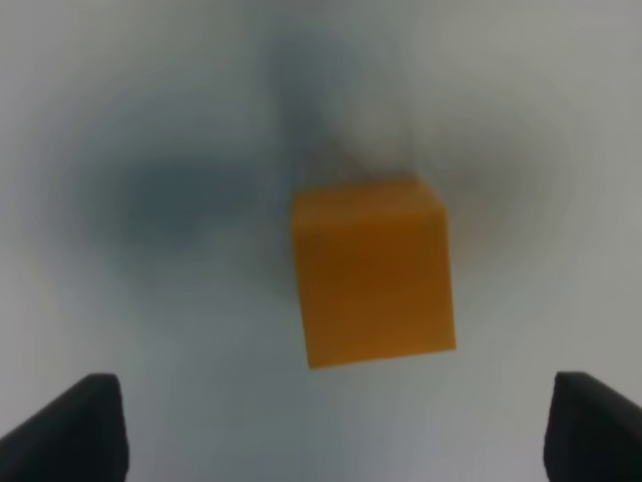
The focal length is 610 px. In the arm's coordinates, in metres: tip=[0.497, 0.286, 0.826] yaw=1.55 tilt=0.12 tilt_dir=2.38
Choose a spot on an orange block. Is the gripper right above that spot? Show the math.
Orange block: at (373, 263)
Spot straight below the gripper: (327, 314)
Gap right in the picture ~ 0.012 m
Gap up in the picture ~ 0.014 m
Picture right, in the arm's axes = (cos(yaw), sin(yaw)) = (cos(1.55), sin(1.55)) = (0.021, 1.000)
Picture up, in the arm's axes = (-sin(yaw), cos(yaw)) = (-1.000, 0.021)
Move = gap right * picture right + gap up * picture up = 0.012 * (0.021, 1.000) + 0.014 * (-1.000, 0.021) = (-0.014, 0.012) m
New position = tip + move = (0.497, 0.286) + (-0.014, 0.012) = (0.483, 0.298) m
Distance to move = sqrt((-0.014)**2 + 0.012**2) = 0.018 m
Lined up (within 0.02 m)? 0.018 < 0.02, so yes
